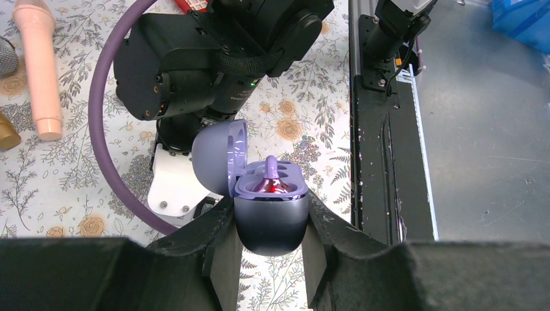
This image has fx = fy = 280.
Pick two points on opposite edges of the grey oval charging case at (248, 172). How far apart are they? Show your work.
True size ≈ 5.4 cm
Opposite edges: (214, 124), (298, 244)
Size in pixels = √((298 − 214)² + (244 − 124)²) = 146 px
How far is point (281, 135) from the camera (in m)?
0.456
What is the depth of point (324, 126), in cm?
47.9
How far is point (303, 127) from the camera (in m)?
0.469
